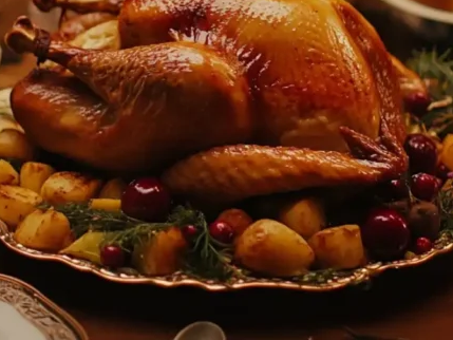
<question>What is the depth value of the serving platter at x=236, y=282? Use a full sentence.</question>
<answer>The distance from the camera to the serving platter at x=236, y=282 comes out to 1.31 meters.</answer>
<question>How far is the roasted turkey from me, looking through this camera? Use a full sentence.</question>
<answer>Seen from the camera, the roasted turkey lies at a depth of 1.38 meters.</answer>
